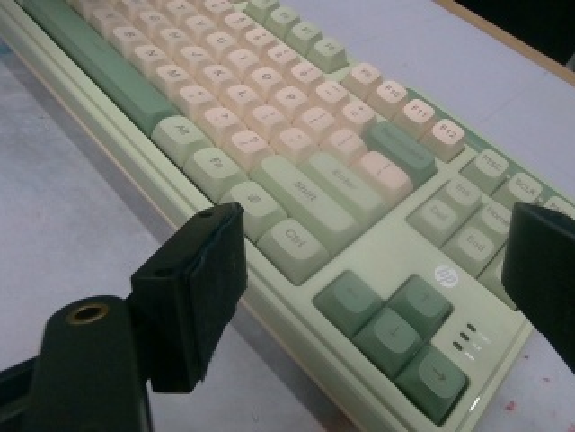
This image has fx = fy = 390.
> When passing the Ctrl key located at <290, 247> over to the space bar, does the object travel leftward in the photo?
yes
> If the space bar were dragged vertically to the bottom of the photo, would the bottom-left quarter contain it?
yes
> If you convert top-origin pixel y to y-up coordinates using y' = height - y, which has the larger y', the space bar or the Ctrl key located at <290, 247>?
the space bar
